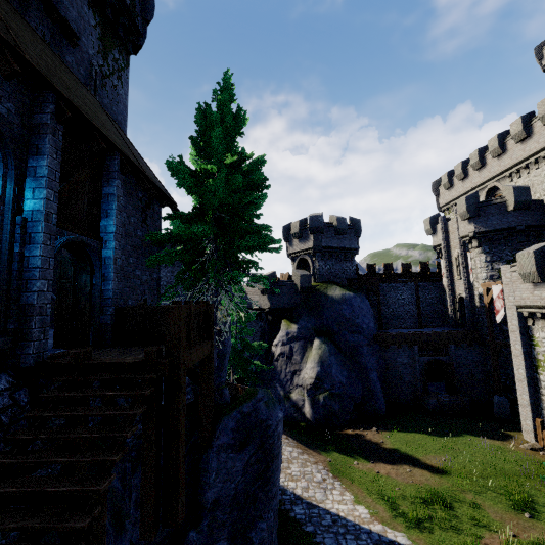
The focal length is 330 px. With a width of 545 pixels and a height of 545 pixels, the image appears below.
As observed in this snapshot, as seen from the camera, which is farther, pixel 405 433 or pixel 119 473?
pixel 405 433

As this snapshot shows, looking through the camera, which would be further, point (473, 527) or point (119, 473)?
point (473, 527)

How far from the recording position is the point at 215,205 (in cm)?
1202

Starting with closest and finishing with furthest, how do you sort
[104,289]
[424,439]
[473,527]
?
[104,289] → [473,527] → [424,439]

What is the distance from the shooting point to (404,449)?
20.3 m

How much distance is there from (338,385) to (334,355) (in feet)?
7.69

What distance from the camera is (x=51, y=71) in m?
7.75

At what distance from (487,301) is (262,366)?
59.8ft

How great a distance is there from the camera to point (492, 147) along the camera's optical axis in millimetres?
30240

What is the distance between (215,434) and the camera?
9.40 metres

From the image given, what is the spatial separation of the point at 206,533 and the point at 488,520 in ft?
40.2

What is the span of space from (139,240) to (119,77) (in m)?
11.1

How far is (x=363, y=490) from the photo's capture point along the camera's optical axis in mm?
16501

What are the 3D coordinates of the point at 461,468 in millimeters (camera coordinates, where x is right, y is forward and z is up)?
(9951, 18003, -10243)

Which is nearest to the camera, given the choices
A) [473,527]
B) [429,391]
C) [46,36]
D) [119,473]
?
[119,473]

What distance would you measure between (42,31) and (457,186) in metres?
39.6

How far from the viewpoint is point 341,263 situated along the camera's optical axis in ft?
112

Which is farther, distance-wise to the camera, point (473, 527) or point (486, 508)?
point (486, 508)

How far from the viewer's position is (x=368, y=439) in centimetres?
2197

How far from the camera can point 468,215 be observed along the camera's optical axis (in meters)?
27.9

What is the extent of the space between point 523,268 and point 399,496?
46.8 feet

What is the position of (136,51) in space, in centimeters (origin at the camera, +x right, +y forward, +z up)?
(-837, 1924, 1365)

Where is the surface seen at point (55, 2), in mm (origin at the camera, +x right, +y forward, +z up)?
(-8851, 12598, 11049)
